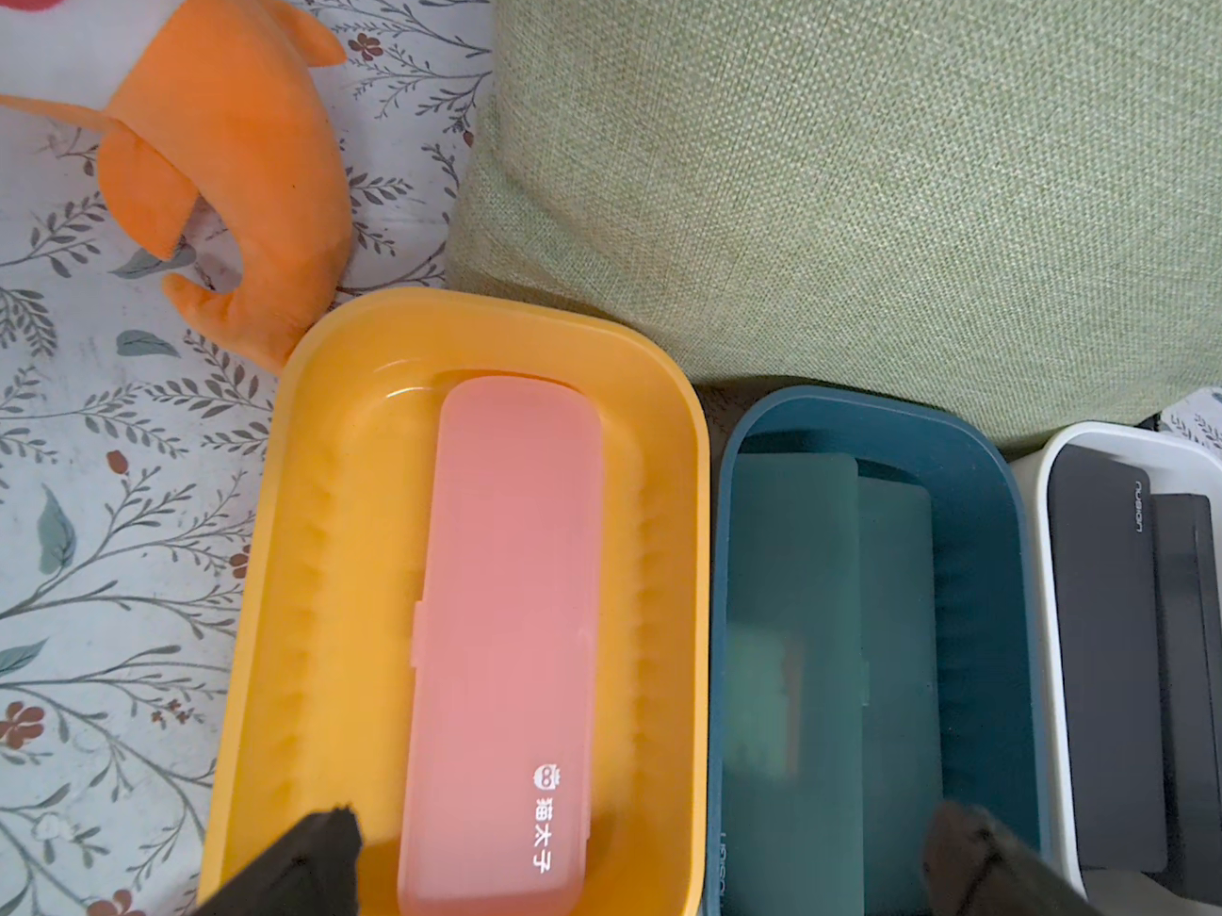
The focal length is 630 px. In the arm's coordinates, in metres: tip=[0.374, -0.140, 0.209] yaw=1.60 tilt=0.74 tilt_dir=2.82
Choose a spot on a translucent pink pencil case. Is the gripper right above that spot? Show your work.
Translucent pink pencil case: at (507, 613)
Where the gripper would land: (531, 714)
Offset right in the image ≈ -0.012 m
Offset up in the image ≈ 0.039 m
Image right, in the arm's axes = (cos(yaw), sin(yaw)) = (cos(1.60), sin(1.60)) = (-0.029, 1.000)
Image up, in the arm's axes = (-sin(yaw), cos(yaw)) = (-1.000, -0.029)
Move = offset right × image right + offset up × image up = -0.012 × (-0.029, 1.000) + 0.039 × (-1.000, -0.029) = (-0.039, -0.013) m
Goal = tip + move = (0.374, -0.140) + (-0.039, -0.013) = (0.335, -0.153) m
Length of the move = √((-0.039)² + (-0.013)²) = 0.041 m
Lined up (within 0.02 m)? 0.041 ≥ 0.02, so no
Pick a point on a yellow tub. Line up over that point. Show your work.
Yellow tub: at (318, 698)
Where the gripper would land: (531, 714)
Offset right in the image ≈ -0.082 m
Offset up in the image ≈ 0.007 m
Image right, in the arm's axes = (cos(yaw), sin(yaw)) = (cos(1.60), sin(1.60)) = (-0.029, 1.000)
Image up, in the arm's axes = (-sin(yaw), cos(yaw)) = (-1.000, -0.029)
Move = offset right × image right + offset up × image up = -0.082 × (-0.029, 1.000) + 0.007 × (-1.000, -0.029) = (-0.005, -0.082) m
Goal = tip + move = (0.374, -0.140) + (-0.005, -0.082) = (0.369, -0.222) m
Length of the move = √((-0.005)² + (-0.082)²) = 0.082 m
Lined up before the move (within 0.02 m)? 0.082 ≥ 0.02, so no
